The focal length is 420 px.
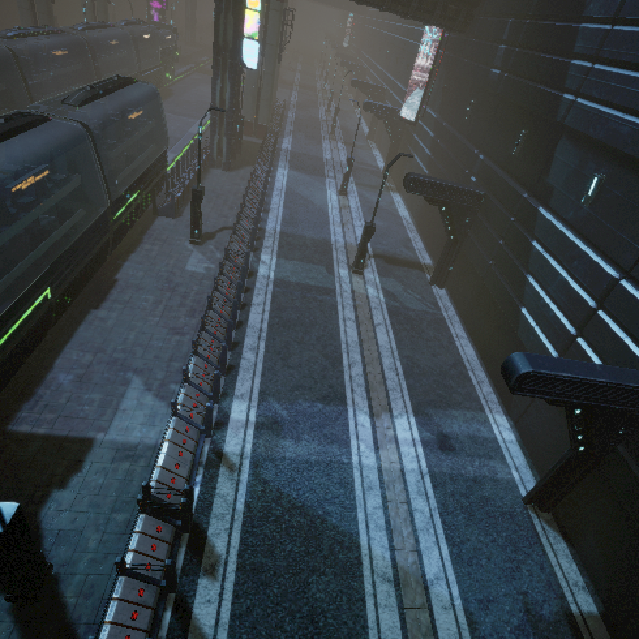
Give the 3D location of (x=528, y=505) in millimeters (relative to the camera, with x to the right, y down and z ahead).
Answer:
(5975, 5320, 11284)

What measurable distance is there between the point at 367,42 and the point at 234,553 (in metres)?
71.0

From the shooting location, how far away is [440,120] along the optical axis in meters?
26.0

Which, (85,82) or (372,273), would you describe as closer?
(372,273)

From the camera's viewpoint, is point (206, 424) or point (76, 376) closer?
point (206, 424)

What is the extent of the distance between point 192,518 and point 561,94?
17119 millimetres

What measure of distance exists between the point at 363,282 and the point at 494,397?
8.02 meters

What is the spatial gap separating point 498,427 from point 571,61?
12363 millimetres

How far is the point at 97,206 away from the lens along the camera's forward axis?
15.8m

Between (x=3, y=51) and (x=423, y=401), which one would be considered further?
(x=3, y=51)

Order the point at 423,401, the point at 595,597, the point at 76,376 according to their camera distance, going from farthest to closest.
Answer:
the point at 423,401
the point at 76,376
the point at 595,597

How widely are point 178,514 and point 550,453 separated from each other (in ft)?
34.1

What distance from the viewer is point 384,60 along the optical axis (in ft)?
157

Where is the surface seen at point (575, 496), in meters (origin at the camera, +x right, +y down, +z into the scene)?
(6.94, 4.80, 10.67)

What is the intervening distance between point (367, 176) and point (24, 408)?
29432mm

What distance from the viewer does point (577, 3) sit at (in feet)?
47.2

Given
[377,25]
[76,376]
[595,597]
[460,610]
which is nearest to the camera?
[460,610]

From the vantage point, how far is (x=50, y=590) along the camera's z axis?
7.69 m

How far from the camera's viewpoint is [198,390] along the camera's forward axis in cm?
1169

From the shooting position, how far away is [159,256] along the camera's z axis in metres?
18.0

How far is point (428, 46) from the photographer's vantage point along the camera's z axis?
2941 centimetres

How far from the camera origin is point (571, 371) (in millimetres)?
8234

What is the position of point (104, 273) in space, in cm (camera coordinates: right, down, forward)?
(-869, -180, 1759)
